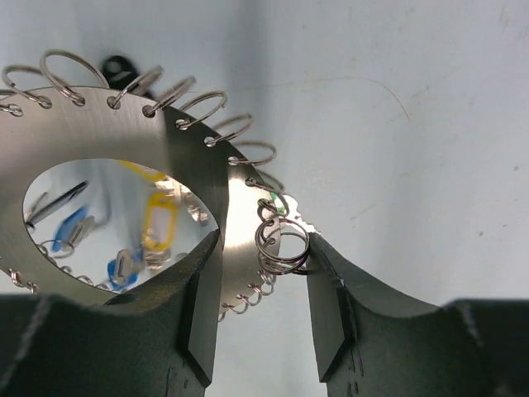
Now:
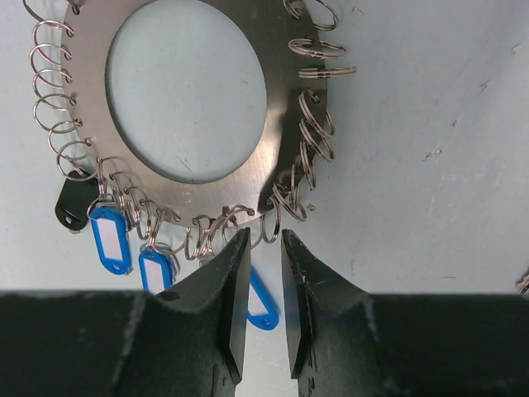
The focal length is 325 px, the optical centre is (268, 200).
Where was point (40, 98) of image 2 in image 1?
out of view
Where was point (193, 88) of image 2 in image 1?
out of view
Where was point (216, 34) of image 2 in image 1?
out of view
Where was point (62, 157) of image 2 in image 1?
out of view
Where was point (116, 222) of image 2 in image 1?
out of view
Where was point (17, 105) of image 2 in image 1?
out of view
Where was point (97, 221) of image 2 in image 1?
out of view
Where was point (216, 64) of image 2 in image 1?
out of view
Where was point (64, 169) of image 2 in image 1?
out of view
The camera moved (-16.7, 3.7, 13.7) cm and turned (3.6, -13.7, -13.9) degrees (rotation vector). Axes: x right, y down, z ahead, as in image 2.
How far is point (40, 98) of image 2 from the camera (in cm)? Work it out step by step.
In image 1: out of view, so can't triangulate
Estimated depth ≈ 18.0 cm
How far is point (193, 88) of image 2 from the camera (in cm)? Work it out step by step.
In image 1: out of view, so can't triangulate
Estimated depth ≈ 15.7 cm
